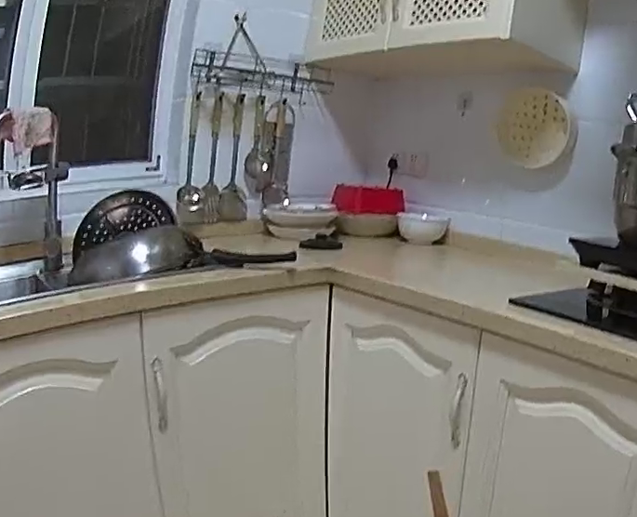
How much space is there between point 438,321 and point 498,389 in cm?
17.0

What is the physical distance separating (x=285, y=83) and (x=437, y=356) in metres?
1.087

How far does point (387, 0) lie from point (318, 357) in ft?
3.187

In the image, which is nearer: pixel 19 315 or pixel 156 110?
pixel 19 315

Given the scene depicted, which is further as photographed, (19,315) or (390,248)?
(390,248)

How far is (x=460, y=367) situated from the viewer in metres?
0.974

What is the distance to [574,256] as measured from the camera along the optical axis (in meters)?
1.389

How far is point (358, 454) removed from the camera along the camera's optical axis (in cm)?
122.8

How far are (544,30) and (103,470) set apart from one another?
132.7cm

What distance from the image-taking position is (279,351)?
3.940 feet

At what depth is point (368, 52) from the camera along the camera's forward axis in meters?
1.537

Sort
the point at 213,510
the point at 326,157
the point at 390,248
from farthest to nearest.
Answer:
the point at 326,157 > the point at 390,248 > the point at 213,510

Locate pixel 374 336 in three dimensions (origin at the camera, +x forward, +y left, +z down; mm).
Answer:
(1156, -114, 158)

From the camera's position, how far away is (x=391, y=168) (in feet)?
6.249

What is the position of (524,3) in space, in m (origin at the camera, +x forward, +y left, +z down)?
(1.167, -0.412, -0.606)

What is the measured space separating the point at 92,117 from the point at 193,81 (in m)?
0.300

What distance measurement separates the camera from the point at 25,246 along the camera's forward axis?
133.1 centimetres

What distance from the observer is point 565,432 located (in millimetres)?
804

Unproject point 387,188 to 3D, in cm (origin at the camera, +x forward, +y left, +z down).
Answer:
(177.1, -20.5, -21.8)

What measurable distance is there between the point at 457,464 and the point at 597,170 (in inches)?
32.75

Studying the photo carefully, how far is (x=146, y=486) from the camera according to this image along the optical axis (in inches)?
40.74

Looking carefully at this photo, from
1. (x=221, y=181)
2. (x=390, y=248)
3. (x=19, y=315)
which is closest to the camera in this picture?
(x=19, y=315)

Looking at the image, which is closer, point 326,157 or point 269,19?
point 269,19
